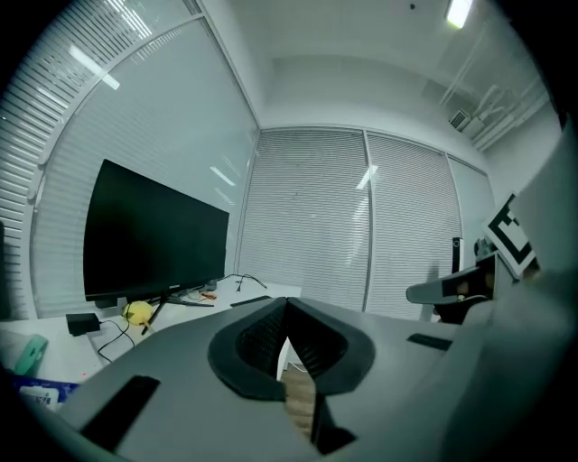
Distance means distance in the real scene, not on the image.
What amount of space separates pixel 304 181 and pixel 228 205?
66.3 cm

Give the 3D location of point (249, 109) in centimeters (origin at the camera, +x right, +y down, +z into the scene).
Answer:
(-37.8, -121.2, 105.8)

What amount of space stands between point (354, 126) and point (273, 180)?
1.049 meters

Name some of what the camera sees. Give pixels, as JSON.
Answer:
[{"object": "thin dark strip", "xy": [250, 300]}]

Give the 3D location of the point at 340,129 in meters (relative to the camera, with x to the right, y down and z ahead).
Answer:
(0.552, -1.061, 1.168)

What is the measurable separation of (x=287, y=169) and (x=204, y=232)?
94.8 cm

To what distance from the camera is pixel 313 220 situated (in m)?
1.084

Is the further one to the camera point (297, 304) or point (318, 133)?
point (318, 133)

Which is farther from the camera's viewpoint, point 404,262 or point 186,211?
point 404,262

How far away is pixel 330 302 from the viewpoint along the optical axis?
0.963 metres

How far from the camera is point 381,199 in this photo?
1011 mm

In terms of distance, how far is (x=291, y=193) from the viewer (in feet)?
3.773

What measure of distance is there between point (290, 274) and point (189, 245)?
771 millimetres

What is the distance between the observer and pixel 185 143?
51.8 cm

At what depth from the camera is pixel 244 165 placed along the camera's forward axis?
1141 mm

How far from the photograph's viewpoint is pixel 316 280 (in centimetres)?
101.0

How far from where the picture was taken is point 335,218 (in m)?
1.057

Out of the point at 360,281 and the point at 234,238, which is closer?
the point at 360,281
